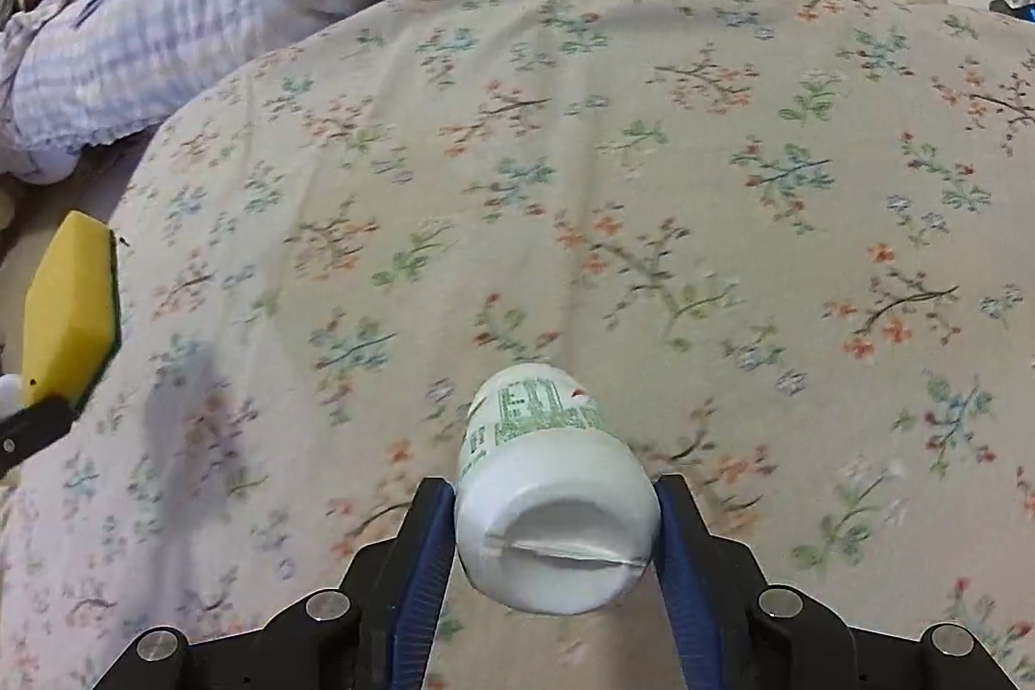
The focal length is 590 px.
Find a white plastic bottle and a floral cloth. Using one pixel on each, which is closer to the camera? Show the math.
White plastic bottle: pixel (558, 505), depth ≈ 10.2 cm
Floral cloth: pixel (883, 271), depth ≈ 21.2 cm
Compare the depths: 10.2 < 21.2
Answer: white plastic bottle
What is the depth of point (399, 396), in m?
0.238
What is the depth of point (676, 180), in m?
0.254
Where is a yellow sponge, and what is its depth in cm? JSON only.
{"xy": [72, 297], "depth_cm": 18.3}
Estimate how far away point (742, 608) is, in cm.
7.7
